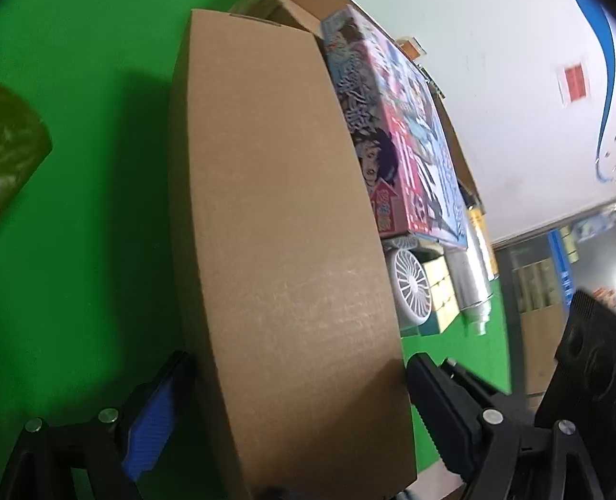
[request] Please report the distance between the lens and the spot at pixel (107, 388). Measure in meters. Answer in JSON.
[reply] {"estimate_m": 0.091}
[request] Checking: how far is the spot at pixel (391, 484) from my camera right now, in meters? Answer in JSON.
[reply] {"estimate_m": 0.089}
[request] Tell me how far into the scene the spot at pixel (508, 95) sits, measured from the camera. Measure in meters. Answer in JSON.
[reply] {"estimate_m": 0.936}
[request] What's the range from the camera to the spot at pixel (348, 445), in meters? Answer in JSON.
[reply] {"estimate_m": 0.085}
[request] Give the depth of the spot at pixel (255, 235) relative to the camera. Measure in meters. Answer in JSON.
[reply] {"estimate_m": 0.092}
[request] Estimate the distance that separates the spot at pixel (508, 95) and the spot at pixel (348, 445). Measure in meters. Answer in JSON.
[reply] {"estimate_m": 1.432}
